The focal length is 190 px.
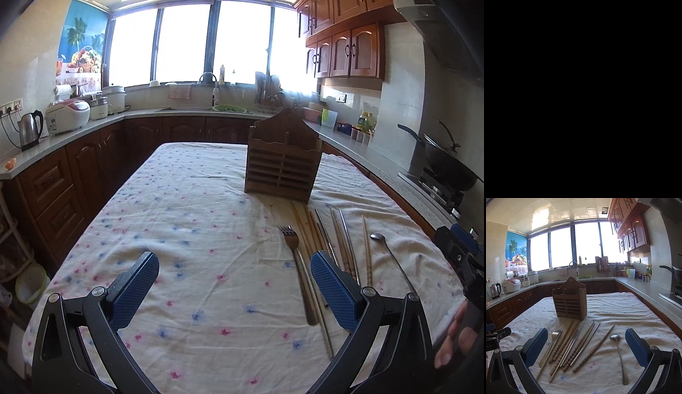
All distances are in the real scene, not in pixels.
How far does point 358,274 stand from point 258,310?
165mm

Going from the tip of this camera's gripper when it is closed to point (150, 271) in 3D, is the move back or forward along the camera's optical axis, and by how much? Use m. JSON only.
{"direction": "back", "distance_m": 0.038}

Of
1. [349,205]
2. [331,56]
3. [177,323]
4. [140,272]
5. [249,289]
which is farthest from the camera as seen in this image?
[331,56]

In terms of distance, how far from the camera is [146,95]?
65.38 inches

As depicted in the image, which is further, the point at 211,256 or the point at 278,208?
the point at 278,208

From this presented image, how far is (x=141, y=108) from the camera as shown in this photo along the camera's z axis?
1.71 metres

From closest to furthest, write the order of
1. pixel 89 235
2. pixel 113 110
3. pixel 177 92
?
1. pixel 89 235
2. pixel 113 110
3. pixel 177 92

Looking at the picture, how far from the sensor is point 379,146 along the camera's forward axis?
2.682ft

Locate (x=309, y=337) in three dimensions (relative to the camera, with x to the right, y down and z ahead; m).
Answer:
(0.081, 0.146, 0.144)

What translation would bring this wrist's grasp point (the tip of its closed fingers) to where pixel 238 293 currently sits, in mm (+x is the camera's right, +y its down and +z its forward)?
(6, 73, 63)

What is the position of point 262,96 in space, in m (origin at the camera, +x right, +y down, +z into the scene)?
(0.285, -0.965, 1.561)

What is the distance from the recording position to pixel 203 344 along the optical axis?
0.14m

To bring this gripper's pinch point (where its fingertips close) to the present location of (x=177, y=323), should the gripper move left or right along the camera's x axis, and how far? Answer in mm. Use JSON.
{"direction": "left", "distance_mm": 56}

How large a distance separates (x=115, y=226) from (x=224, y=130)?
1.28 meters

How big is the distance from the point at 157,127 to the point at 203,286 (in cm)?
144.6

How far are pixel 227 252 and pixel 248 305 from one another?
3.29 inches

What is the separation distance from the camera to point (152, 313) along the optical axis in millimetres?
158

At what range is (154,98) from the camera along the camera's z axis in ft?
5.52

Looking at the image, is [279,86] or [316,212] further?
[279,86]

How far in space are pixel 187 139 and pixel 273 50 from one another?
1.49 meters

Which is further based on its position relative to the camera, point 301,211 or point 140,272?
point 301,211

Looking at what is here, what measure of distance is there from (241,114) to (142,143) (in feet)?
2.80

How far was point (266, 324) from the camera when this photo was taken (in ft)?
0.53

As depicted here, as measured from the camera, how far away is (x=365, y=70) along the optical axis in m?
0.73

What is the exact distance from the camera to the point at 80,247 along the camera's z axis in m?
0.21

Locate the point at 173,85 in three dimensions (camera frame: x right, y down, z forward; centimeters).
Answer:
(-62.4, -118.0, 162.0)

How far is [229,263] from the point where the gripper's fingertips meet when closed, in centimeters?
11.4
